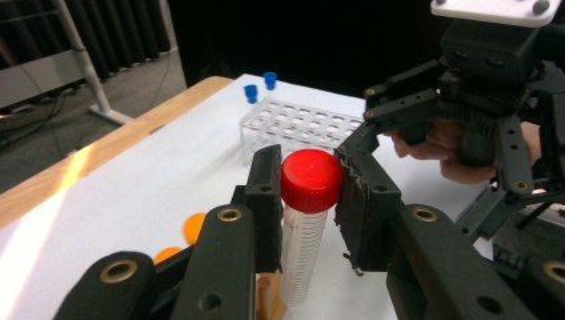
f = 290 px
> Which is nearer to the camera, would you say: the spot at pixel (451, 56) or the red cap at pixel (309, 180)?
red cap at pixel (309, 180)
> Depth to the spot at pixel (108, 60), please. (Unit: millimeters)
2128
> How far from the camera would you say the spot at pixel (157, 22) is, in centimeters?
238.6
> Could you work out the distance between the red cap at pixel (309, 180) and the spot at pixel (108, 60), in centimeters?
252.9
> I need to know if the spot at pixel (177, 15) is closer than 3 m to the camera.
Yes
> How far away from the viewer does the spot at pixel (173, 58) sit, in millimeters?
2493
